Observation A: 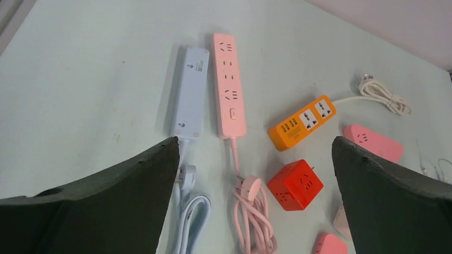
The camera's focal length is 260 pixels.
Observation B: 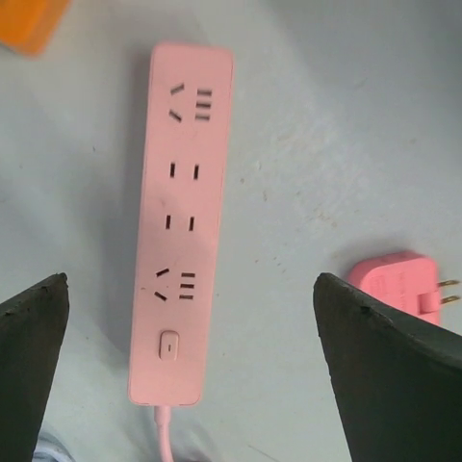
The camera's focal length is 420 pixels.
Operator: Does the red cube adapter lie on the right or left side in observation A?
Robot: right
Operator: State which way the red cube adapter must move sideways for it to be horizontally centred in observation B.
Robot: left
